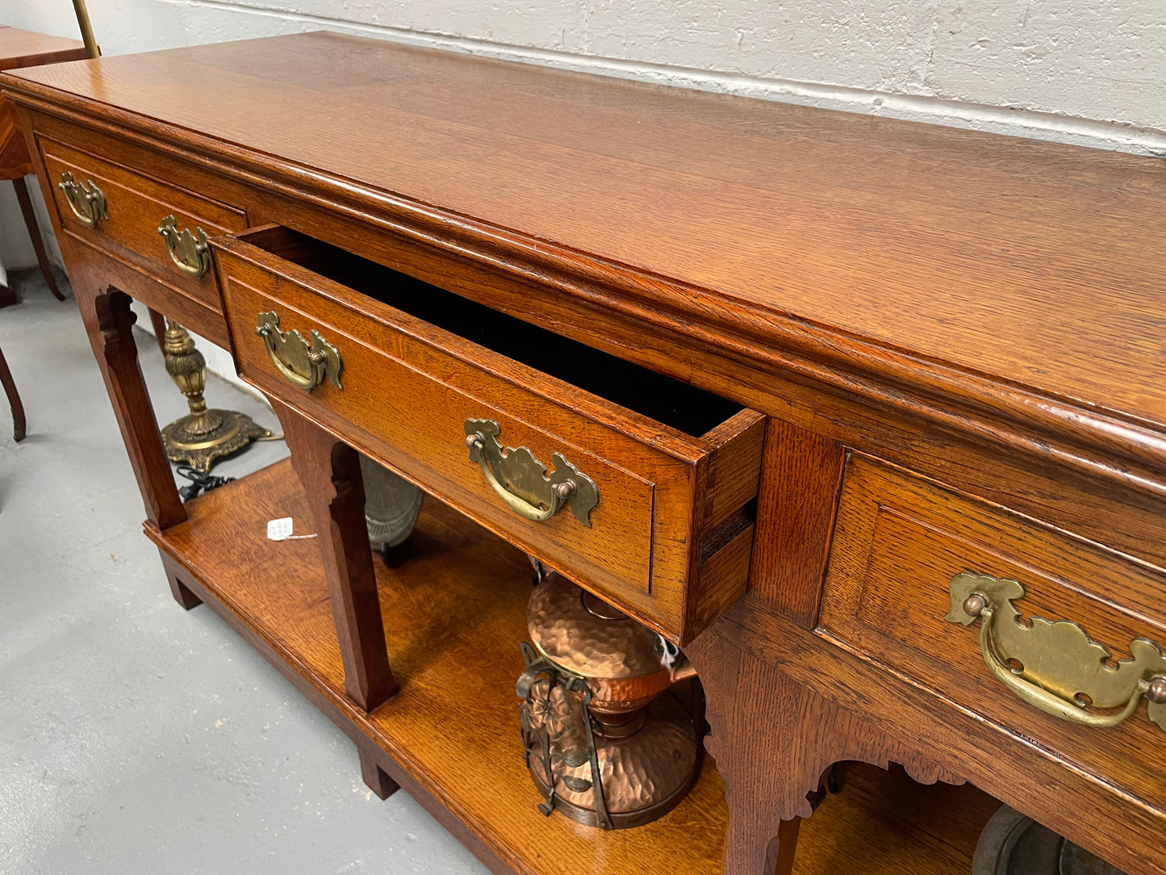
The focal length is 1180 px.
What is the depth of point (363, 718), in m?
1.34
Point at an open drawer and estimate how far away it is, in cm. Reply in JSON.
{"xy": [506, 421], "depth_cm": 82.5}
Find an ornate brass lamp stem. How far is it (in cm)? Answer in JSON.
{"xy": [199, 420], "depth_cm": 210.4}
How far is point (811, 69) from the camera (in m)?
1.16
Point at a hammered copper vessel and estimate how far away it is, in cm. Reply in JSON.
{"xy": [605, 712], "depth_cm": 123.2}
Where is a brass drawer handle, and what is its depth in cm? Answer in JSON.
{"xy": [529, 476], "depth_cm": 82.8}
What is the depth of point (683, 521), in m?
0.75
